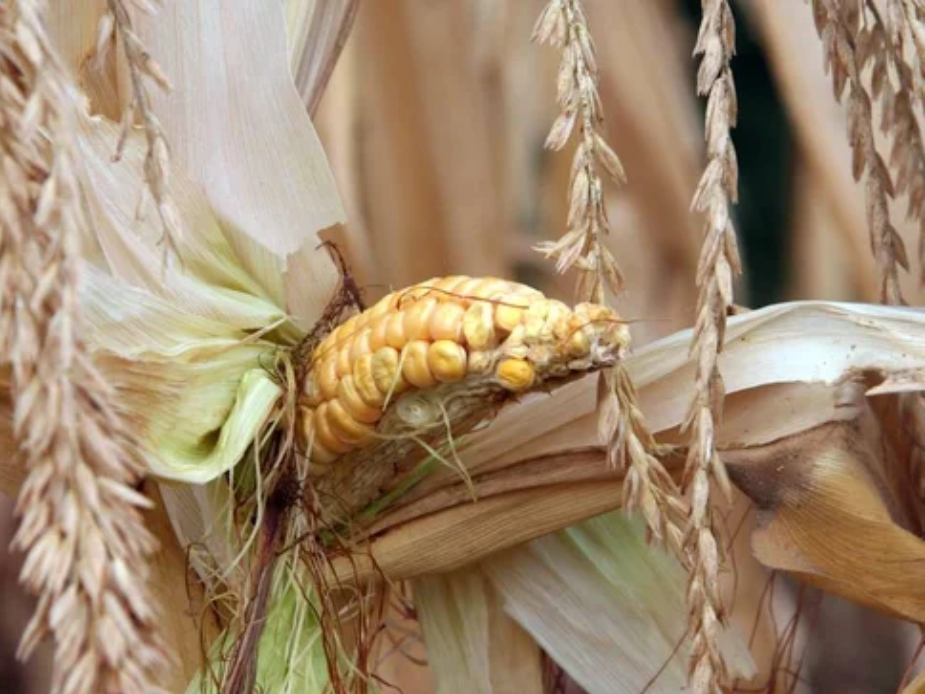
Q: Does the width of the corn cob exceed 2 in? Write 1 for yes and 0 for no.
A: 0
